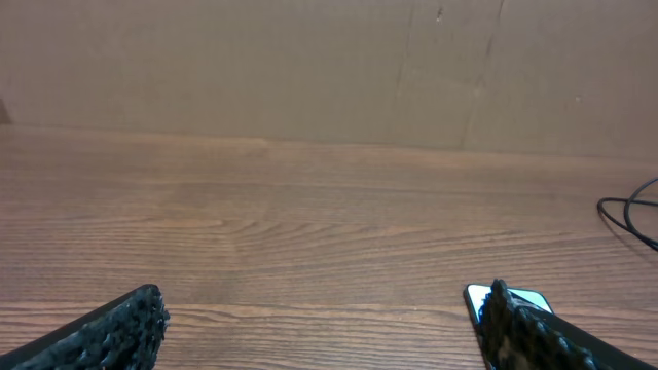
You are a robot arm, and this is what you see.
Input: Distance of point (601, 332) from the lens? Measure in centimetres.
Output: About 29.8 centimetres.
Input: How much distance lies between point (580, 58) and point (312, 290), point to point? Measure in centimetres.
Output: About 60.7 centimetres.
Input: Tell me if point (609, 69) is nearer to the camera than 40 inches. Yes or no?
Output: Yes.
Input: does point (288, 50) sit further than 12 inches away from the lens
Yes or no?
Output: Yes.
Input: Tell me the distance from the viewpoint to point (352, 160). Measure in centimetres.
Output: About 55.7 centimetres.
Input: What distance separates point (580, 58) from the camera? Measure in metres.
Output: About 0.570 metres.
